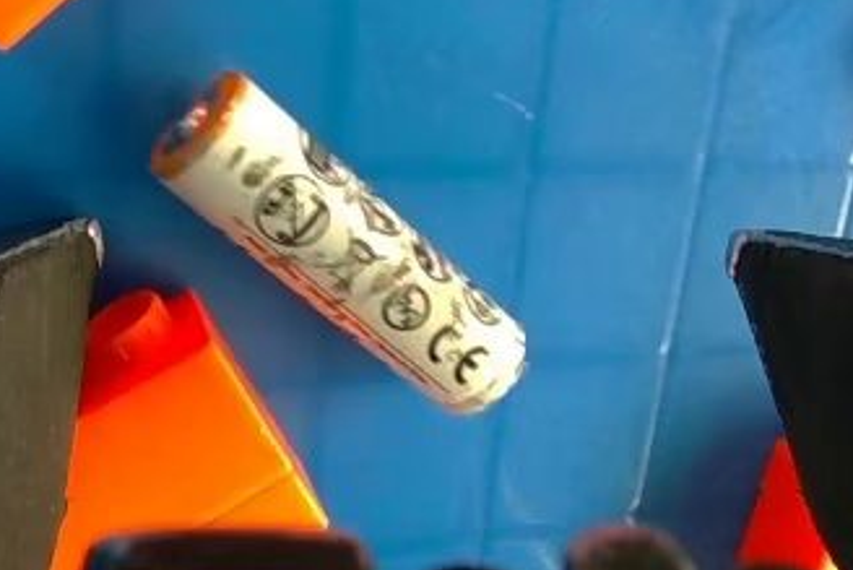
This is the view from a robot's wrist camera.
Tell me the distance between the camera and the slim grey-silver cylindrical battery located at column 336, row 240. [mm] Digits only. Answer: 109
To pick up the slim grey-silver cylindrical battery located at column 336, row 240, how wide is it across? [mm] Digits only. Answer: 13
how long the slim grey-silver cylindrical battery located at column 336, row 240 is? [mm] Digits only. Answer: 49
